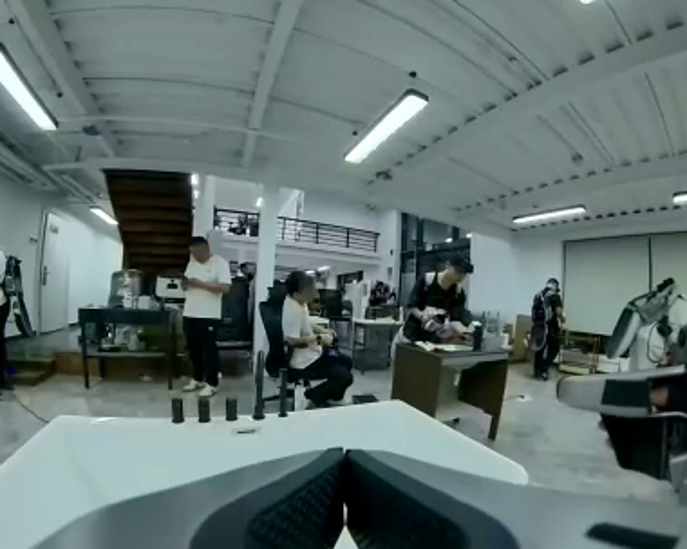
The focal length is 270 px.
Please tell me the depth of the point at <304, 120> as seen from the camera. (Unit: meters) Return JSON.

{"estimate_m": 2.79}

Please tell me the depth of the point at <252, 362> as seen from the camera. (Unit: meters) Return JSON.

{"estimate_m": 3.43}

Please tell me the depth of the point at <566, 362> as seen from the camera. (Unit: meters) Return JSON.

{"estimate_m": 4.18}

